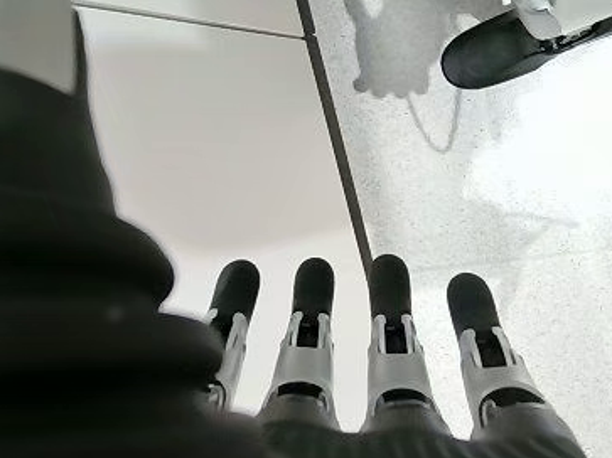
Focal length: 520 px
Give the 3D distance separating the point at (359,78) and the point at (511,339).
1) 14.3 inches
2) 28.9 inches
1

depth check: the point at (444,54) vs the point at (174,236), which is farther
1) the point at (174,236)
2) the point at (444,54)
2

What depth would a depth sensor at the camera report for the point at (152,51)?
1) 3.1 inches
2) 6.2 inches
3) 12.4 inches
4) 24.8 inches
3

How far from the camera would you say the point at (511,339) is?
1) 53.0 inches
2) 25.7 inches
2

